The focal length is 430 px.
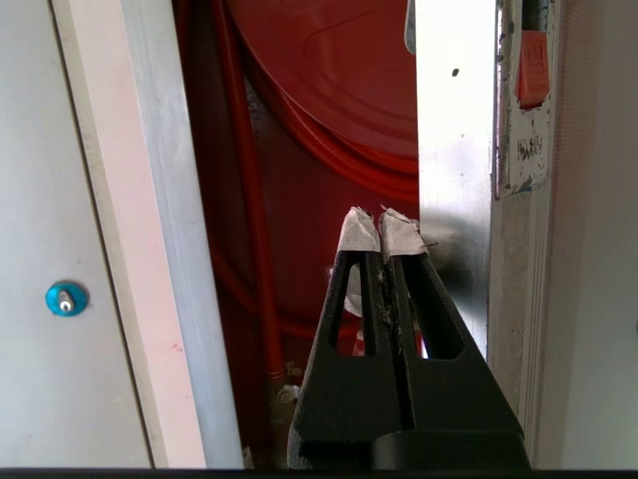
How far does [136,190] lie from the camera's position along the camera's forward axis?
54.1 centimetres

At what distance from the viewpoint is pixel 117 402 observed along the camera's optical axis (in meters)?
0.638

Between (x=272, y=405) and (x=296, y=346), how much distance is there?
8.3 cm

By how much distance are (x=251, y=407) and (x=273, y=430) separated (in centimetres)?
4.5

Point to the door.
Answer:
[455,165]

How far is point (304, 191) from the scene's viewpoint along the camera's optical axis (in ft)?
1.803

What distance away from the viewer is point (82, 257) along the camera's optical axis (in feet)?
1.919

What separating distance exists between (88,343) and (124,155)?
0.273 m

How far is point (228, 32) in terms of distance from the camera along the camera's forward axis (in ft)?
1.352

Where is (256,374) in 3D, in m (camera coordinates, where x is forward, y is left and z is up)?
(0.528, 0.075, -0.164)

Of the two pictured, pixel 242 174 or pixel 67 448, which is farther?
pixel 67 448

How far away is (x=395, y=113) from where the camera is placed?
0.398 m

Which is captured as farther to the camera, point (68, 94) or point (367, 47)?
point (68, 94)

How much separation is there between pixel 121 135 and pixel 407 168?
341 mm

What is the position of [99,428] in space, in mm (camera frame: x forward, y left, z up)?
(642, 320, -276)

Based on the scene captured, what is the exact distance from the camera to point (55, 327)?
59.9 cm

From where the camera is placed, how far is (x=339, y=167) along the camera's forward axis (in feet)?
1.579

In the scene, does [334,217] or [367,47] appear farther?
[334,217]
